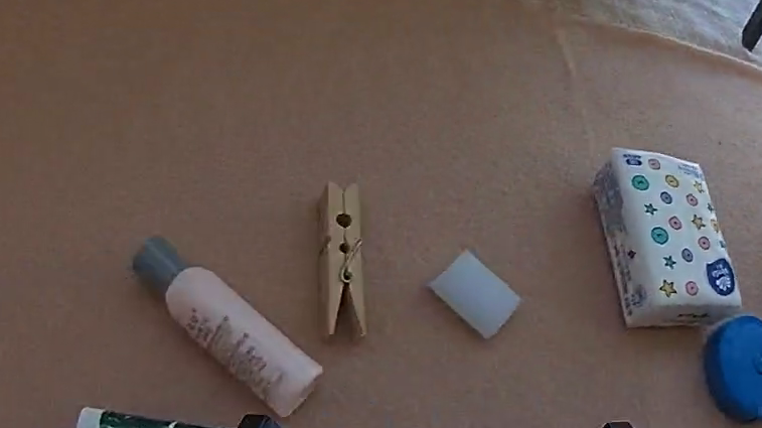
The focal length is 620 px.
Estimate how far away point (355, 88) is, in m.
0.262
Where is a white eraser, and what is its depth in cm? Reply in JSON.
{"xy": [476, 293], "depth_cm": 22.2}
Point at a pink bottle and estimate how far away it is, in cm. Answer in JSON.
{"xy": [230, 328], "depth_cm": 17.9}
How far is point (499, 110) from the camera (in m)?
0.283
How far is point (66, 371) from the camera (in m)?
0.172
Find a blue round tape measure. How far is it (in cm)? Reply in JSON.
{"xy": [748, 369], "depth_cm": 24.7}
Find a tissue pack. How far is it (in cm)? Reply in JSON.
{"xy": [667, 238], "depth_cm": 24.3}
